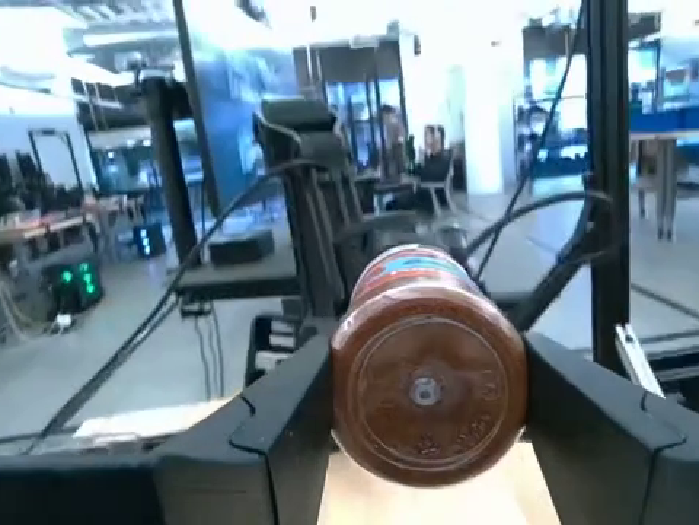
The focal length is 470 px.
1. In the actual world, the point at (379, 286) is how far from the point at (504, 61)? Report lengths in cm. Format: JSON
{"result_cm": 550}
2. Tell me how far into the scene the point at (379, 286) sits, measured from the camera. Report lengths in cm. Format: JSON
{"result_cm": 10}
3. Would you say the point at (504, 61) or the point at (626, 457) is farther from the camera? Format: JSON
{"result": "point at (504, 61)"}
